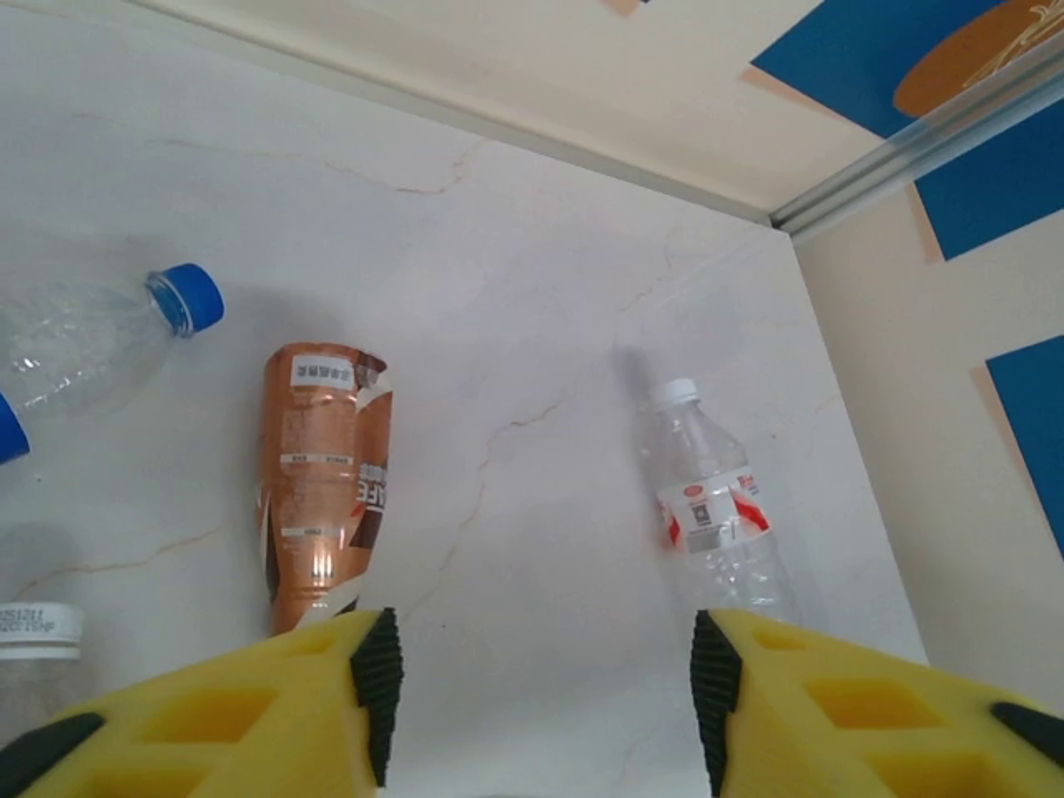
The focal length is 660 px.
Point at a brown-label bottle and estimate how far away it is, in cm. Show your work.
Pixel: (326, 399)
Edges: (259, 485), (384, 493)
Size in pixels = √((384 - 259)² + (493 - 485)²) = 125 px
Real size ≈ 5.3 cm
Depth = focal length × real size / size in pixels = 660 × 5.3 / 125 = 28.0 cm
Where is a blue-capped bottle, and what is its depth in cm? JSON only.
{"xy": [83, 341], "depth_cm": 25.3}
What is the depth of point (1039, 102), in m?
0.610
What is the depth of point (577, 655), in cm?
39.2
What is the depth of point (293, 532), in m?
0.273
